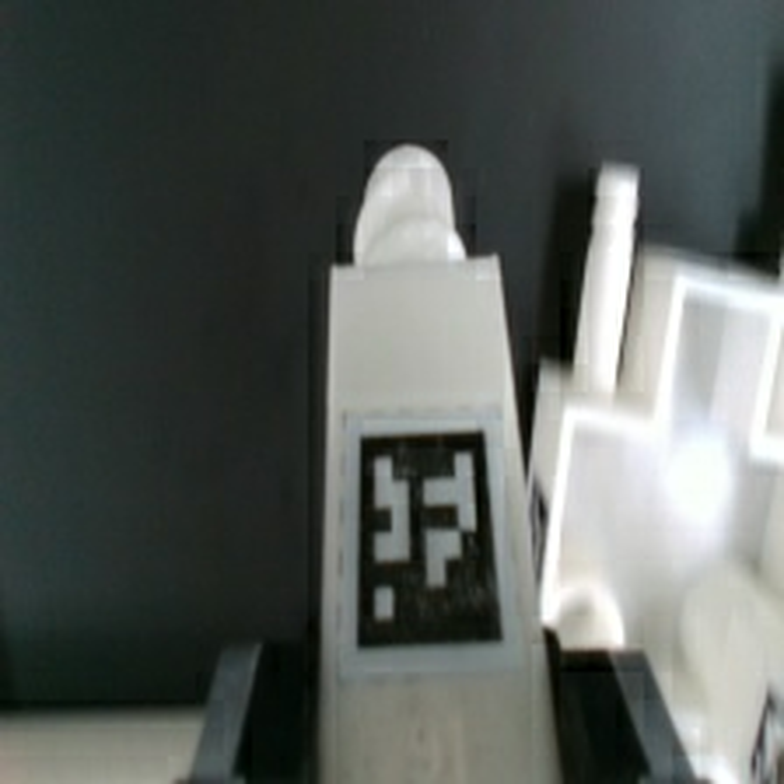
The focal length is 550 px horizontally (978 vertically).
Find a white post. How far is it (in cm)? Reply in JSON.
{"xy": [607, 267], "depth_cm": 20.5}
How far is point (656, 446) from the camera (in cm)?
22.2
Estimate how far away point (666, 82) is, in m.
0.206
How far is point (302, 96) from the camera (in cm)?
20.3
